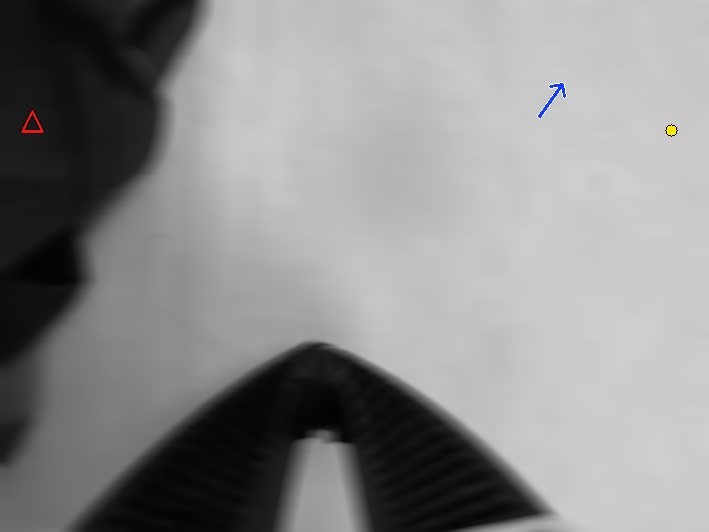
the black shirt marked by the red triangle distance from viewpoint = 4.1 inches
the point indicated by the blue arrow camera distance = 4.6 inches
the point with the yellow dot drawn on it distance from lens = 4.6 inches
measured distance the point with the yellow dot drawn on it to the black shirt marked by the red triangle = 4.7 inches
